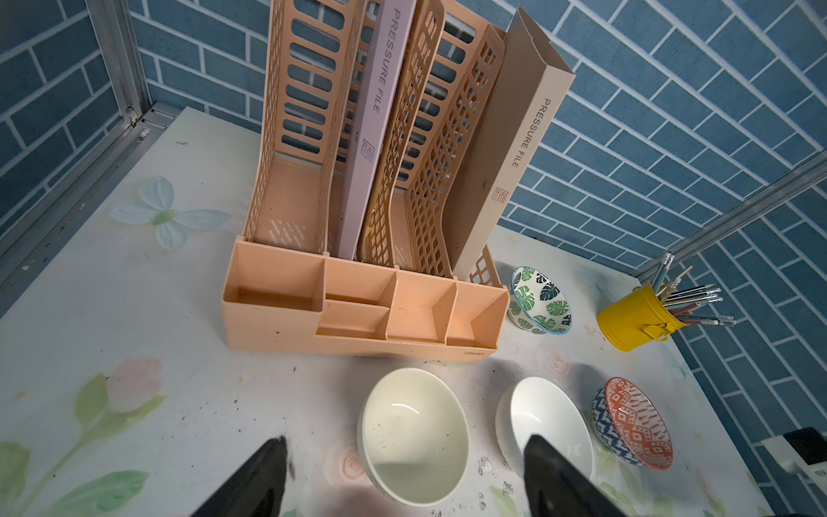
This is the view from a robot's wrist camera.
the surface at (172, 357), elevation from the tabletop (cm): 0.0
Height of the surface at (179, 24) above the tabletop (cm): 9.6
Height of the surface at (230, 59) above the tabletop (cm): 8.1
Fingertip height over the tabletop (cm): 23.7
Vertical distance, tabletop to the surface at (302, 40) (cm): 16.7
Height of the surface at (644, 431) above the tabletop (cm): 3.7
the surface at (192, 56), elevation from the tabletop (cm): 6.3
